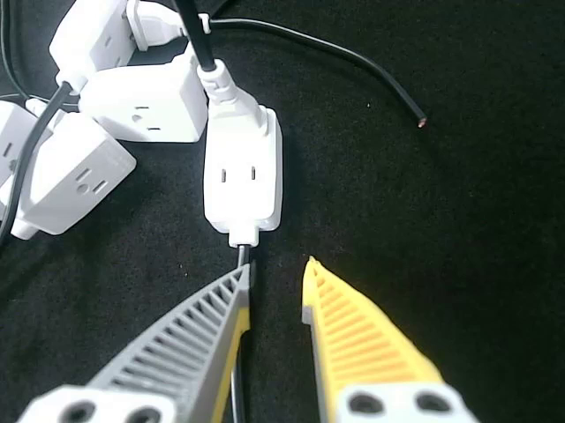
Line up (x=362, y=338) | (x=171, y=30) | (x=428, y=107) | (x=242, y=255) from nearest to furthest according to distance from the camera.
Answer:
(x=362, y=338), (x=242, y=255), (x=428, y=107), (x=171, y=30)

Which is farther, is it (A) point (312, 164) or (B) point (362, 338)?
(A) point (312, 164)

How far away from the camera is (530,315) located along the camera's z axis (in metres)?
0.149

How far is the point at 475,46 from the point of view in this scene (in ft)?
0.625

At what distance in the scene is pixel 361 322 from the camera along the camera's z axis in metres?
0.101

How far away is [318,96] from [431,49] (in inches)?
2.30

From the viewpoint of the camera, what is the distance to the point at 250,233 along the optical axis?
0.159 meters

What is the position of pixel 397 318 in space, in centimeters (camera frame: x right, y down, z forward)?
(4.8, 4.3, 15.4)

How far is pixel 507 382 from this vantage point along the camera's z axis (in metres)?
0.143

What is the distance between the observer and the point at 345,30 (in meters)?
0.203

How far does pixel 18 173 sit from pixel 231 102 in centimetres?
9.3

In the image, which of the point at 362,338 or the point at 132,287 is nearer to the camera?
the point at 362,338

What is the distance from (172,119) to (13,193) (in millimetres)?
69

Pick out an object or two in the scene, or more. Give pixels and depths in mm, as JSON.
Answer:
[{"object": "white plug", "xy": [219, 84], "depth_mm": 135}, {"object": "white two-slot outlet socket", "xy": [243, 176], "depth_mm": 158}]

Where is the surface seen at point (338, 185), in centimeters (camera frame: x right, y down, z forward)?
(2.9, -0.9, 17.5)

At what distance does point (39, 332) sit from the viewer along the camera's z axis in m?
0.171

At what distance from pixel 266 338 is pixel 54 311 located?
92 millimetres

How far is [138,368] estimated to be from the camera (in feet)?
0.278
